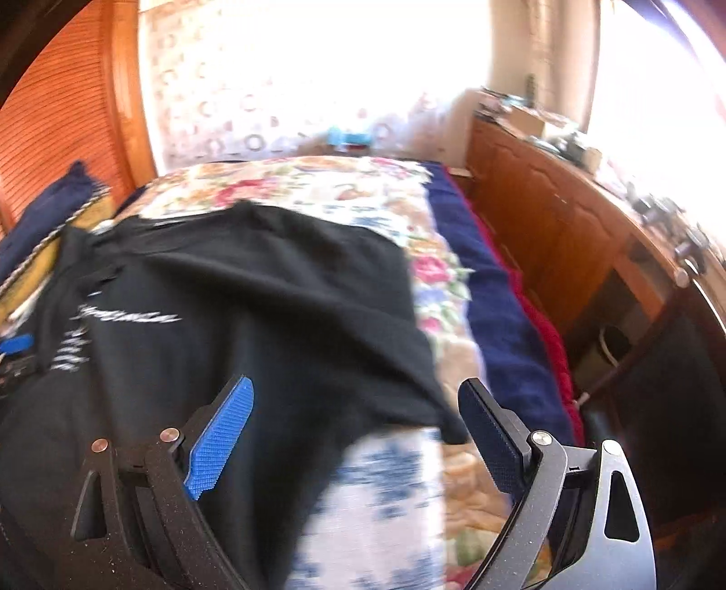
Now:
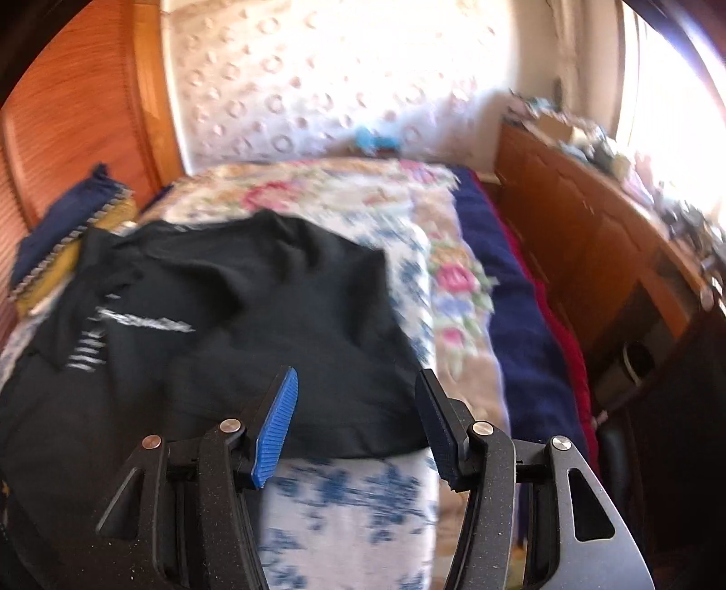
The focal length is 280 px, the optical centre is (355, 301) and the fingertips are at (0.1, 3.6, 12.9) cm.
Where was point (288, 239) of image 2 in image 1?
[271, 229]
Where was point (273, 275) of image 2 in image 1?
[257, 265]
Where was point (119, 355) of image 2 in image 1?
[103, 351]
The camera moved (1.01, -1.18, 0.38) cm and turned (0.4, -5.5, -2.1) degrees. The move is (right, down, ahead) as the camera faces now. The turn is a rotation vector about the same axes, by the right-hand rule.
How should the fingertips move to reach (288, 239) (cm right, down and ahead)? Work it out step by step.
Same point in image 1: (271, 229)
Lens distortion: too large to triangulate
Depth ~ 28.3 cm
Right of the camera ~ -7.1 cm
Down from the camera ~ -6.5 cm
Offset = (right, down, depth) - fingertips = (-7.1, -6.5, 28.3) - (0.1, 3.6, 12.9) = (-7.2, -10.1, 15.4) cm
Would the fingertips close on that exact spot? no
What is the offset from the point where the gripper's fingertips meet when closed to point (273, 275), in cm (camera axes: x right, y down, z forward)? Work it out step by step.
Same point in image 1: (257, 265)
Lens distortion: too large to triangulate
Depth ~ 23.9 cm
Right of the camera ~ -7.3 cm
Down from the camera ~ -2.2 cm
Offset = (right, down, depth) - fingertips = (-7.3, -2.2, 23.9) - (0.1, 3.6, 12.9) = (-7.4, -5.8, 11.0) cm
Would the fingertips close on that exact spot? no
